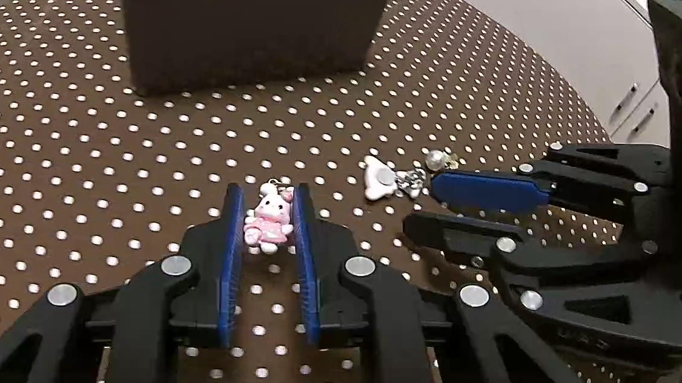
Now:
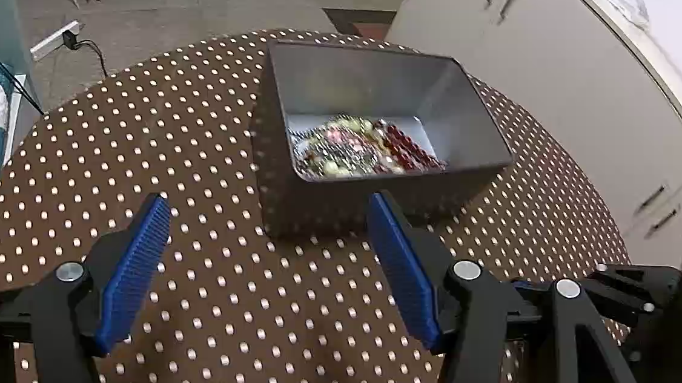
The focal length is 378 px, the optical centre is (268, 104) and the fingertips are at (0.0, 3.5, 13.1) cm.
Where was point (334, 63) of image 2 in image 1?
out of view
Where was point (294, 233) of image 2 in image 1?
[163, 89]
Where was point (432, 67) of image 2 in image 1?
out of view
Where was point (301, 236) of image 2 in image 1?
[173, 92]
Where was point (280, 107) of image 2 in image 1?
out of view
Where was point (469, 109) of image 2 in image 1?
out of view
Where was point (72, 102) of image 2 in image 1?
out of view
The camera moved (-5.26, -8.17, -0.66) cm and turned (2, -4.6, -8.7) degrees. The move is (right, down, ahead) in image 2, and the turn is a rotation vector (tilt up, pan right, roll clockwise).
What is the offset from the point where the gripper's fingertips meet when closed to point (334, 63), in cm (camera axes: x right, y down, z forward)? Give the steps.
Match in image 1: out of view, so can't triangulate
Estimated depth ≈ 22.9 cm
Right of the camera ≈ 4.1 cm
Down from the camera ≈ -2.6 cm
Offset = (right, down, depth) - fingertips = (4.1, -2.6, 22.9) - (0.0, 3.5, 13.1) = (4.1, -6.1, 9.8) cm
Would closing now pinch that exact spot? no
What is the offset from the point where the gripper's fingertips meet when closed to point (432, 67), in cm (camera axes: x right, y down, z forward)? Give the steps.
Match in image 1: out of view, so can't triangulate
Estimated depth ≈ 24.6 cm
Right of the camera ≈ 11.5 cm
Down from the camera ≈ -2.6 cm
Offset = (right, down, depth) - fingertips = (11.5, -2.6, 24.6) - (0.0, 3.5, 13.1) = (11.5, -6.1, 11.5) cm
Would closing now pinch that exact spot? no
